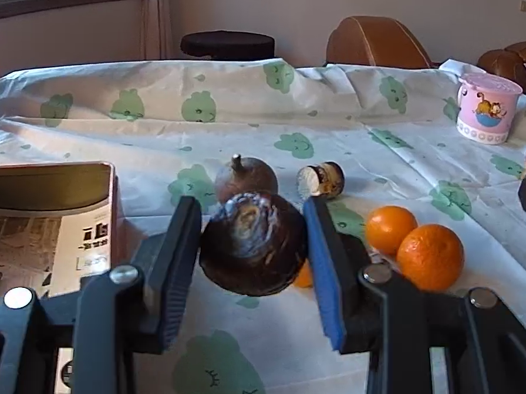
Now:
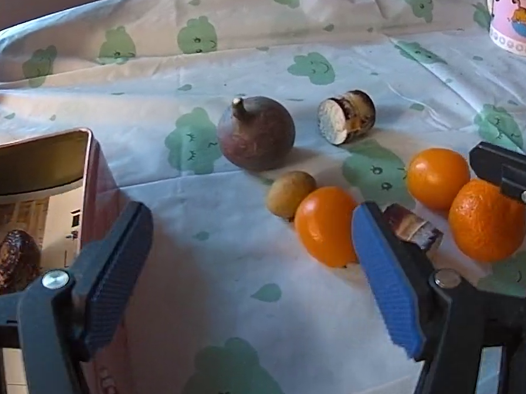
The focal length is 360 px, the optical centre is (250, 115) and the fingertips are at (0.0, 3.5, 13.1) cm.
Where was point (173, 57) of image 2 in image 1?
[176, 123]
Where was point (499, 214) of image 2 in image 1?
[436, 251]
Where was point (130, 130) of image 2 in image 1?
[136, 175]
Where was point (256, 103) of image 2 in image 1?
[250, 161]
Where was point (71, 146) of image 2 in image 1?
[90, 178]
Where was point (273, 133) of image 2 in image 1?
[260, 186]
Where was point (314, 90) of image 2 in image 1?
[295, 162]
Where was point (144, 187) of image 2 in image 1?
[149, 219]
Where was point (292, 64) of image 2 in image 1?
[277, 140]
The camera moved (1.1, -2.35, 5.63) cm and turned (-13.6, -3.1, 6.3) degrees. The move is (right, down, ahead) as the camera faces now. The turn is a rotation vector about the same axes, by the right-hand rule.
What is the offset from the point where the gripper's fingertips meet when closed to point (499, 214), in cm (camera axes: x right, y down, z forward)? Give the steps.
In image 1: (436, 251)
Lens distortion: large, but it mostly cancels out here
With the camera's turn undone = (436, 251) rotated by (13.6, 3.1, -6.3) degrees = (460, 141)
Parallax in y = 141 − 214 = -73 px
Pixels from centre = 141 − 115 = 26 px
Depth = (focal length × move down − pixels from centre × move ahead) / parallax = (360 × (-2.35) − 26 × 5.63) / (-73) = (-846 − 146.38) / (-73) = -992.38 / (-73) = 13.6 cm
Right of the camera ≈ 11.8 cm
Down from the camera ≈ 4.7 cm
Offset = (right, down, depth) − fingertips = (11.8, 4.7, 13.6) − (0.0, 3.5, 13.1) = (11.8, 1.2, 0.5) cm
Between the fingers? no
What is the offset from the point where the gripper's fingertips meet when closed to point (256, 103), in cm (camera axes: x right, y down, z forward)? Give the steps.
In image 1: (250, 161)
Lens distortion: small
With the camera's turn undone = (250, 161) rotated by (13.6, 3.1, -6.3) degrees = (270, 74)
Parallax in y = 74 − 103 = -29 px
Pixels from centre = 74 − 115 = -41 px
Depth = (focal length × move down − pixels from centre × move ahead) / parallax = (360 × (-2.35) − (-41) × 5.63) / (-29) = (-846 − (-230.83)) / (-29) = -615.17 / (-29) = 21.2 cm
Right of the camera = (x − centre x) × depth / focal length = (256 − 250) × 21.2 / 360 = 0.4 cm
Down from the camera = (y − centre y) × depth / focal length = (103 − 115) × 21.2 / 360 = -0.7 cm
Offset = (right, down, depth) − fingertips = (0.4, -0.7, 21.2) − (0.0, 3.5, 13.1) = (0.4, -4.2, 8.1) cm
Between the fingers? no
